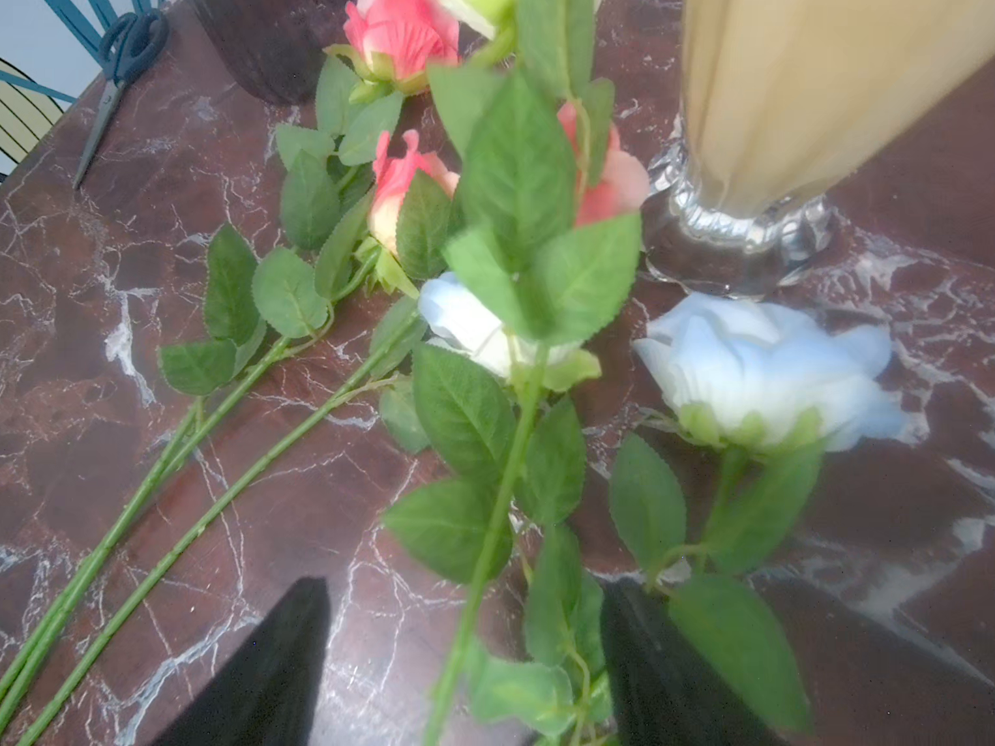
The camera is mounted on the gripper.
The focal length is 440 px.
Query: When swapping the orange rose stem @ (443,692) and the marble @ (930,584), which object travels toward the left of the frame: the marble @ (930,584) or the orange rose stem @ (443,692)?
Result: the marble
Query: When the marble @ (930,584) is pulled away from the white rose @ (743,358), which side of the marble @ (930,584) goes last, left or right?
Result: left
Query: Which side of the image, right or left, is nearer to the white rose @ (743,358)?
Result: right
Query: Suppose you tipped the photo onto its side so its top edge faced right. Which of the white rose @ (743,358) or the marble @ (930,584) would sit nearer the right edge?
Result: the white rose
